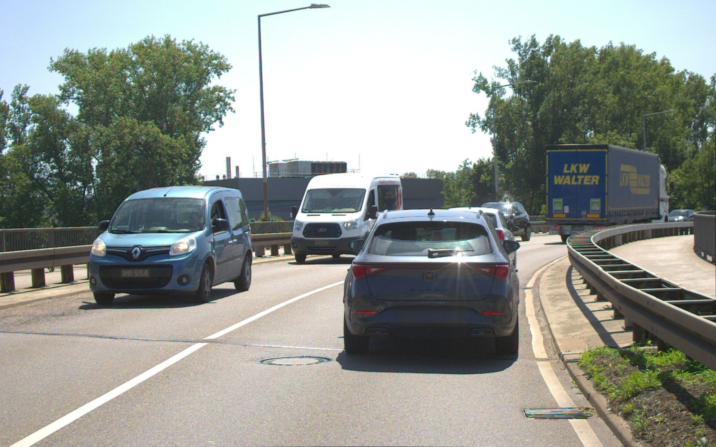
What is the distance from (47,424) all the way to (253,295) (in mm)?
11954

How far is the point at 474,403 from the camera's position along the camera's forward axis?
10.0m

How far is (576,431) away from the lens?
8.58 meters

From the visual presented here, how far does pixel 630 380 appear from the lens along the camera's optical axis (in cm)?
990

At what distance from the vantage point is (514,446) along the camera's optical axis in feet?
26.9

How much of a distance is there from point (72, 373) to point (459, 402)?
371 centimetres

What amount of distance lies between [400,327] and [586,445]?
3.65 m

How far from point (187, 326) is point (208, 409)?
6.43 metres

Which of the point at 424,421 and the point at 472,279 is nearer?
the point at 424,421

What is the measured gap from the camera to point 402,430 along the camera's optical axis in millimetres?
8695

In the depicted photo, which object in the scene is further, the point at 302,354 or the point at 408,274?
the point at 302,354

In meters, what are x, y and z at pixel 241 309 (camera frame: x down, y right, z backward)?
(1.30, -1.64, -18.39)

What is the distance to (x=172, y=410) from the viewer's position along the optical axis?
381 inches

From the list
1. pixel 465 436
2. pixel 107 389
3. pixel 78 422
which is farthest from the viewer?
pixel 107 389

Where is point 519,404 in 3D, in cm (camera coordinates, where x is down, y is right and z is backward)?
(141, 125, -977)

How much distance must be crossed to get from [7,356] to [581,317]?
7093 millimetres

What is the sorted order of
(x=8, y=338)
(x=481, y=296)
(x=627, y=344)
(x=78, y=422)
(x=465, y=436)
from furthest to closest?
(x=8, y=338) → (x=627, y=344) → (x=481, y=296) → (x=78, y=422) → (x=465, y=436)

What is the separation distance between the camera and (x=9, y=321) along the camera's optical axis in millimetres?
16593

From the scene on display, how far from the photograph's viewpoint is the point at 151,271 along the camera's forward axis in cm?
1912

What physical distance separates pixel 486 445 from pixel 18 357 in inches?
250

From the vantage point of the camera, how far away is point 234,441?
838 centimetres

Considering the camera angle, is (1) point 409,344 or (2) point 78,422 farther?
(1) point 409,344

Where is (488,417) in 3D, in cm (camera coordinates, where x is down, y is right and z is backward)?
(143, 97, -927)
